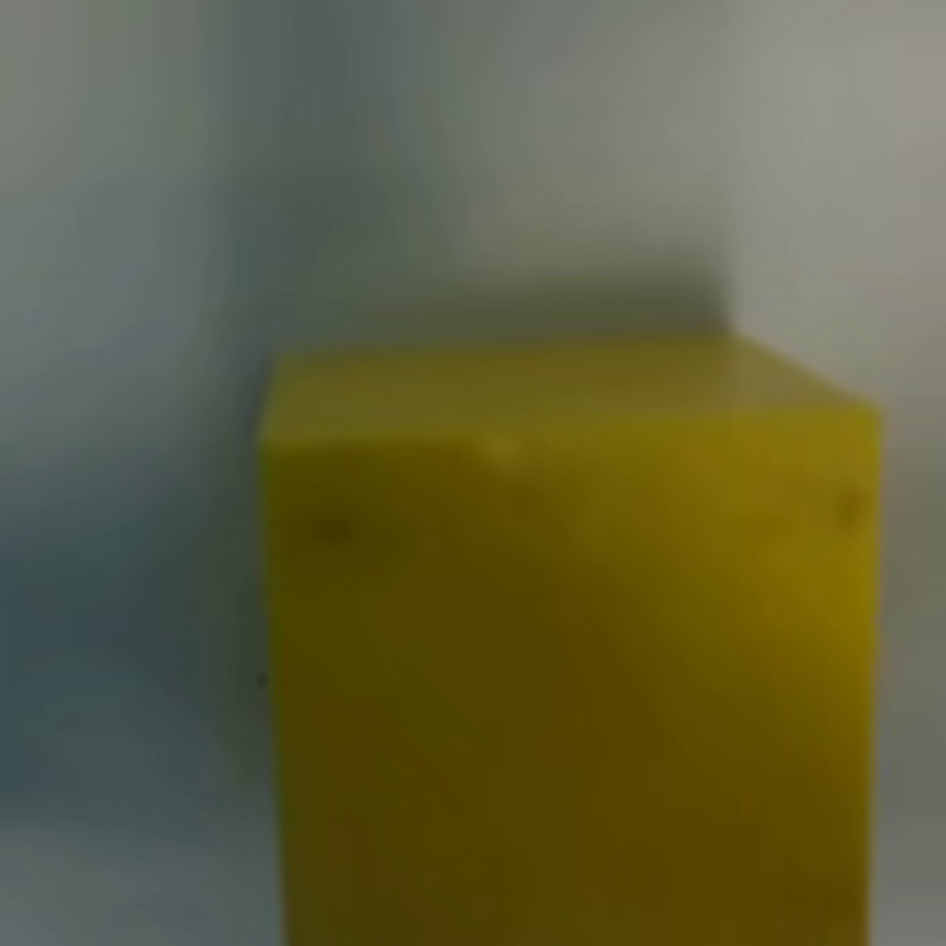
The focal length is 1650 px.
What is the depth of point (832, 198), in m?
0.142
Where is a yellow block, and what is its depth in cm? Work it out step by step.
Position in the image: (561, 665)
Edges: (270, 650), (876, 612)
Size in pixels = sqrt((876 - 270)**2 + (650 - 612)**2) = 607 px
Actual size ~ 4.1 cm
Distance from the camera = focal length * actual size / size in pixels = 1650 * 4.1 / 607 = 11.1 cm
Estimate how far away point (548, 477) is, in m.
0.109
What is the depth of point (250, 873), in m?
0.154
